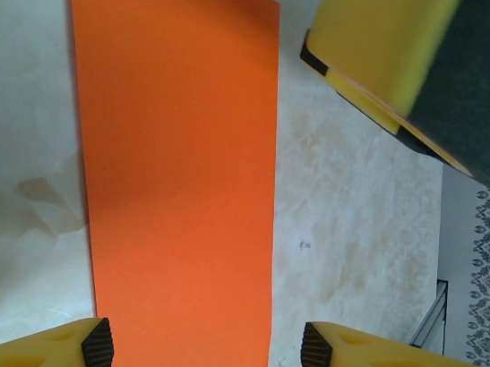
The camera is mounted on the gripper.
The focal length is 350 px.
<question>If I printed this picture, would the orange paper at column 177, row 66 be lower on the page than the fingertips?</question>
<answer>No.</answer>
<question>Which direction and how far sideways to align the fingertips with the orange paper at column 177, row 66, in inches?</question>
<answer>About 0.5 inches left, I think.</answer>
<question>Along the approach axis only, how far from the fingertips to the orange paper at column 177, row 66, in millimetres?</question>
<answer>Roughly 90 millimetres.</answer>
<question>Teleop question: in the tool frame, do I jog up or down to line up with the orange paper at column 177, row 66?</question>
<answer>Move up.</answer>
